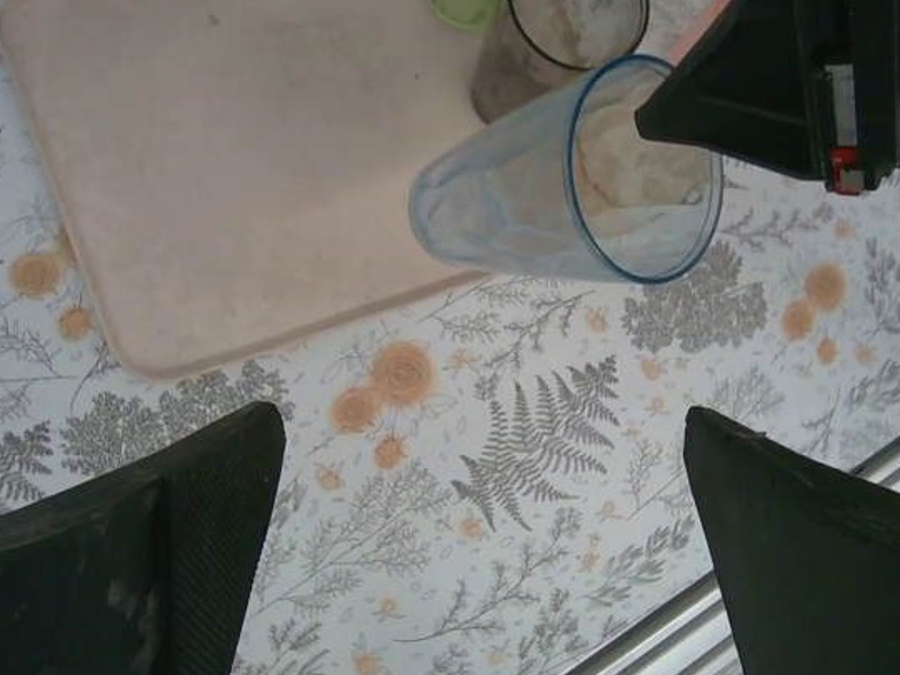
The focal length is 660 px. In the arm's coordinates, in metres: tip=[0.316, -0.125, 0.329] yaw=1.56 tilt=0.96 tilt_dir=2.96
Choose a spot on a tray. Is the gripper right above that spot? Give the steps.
Tray: pixel (234, 135)
Going straight down, the gripper lands at: (382, 395)
Error right in the picture ≈ -0.103 m
Error up in the picture ≈ 0.176 m
Picture right, in the arm's axes = (cos(yaw), sin(yaw)) = (cos(1.56), sin(1.56)) = (0.011, 1.000)
Picture up, in the arm's axes = (-sin(yaw), cos(yaw)) = (-1.000, 0.011)
Move = error right * picture right + error up * picture up = -0.103 * (0.011, 1.000) + 0.176 * (-1.000, 0.011) = (-0.177, -0.101) m
New position = tip + move = (0.316, -0.125) + (-0.177, -0.101) = (0.139, -0.226) m
Distance to move = sqrt((-0.177)^2 + (-0.101)^2) = 0.204 m
Lined up (within 0.02 m)? 0.204 >= 0.02, so no
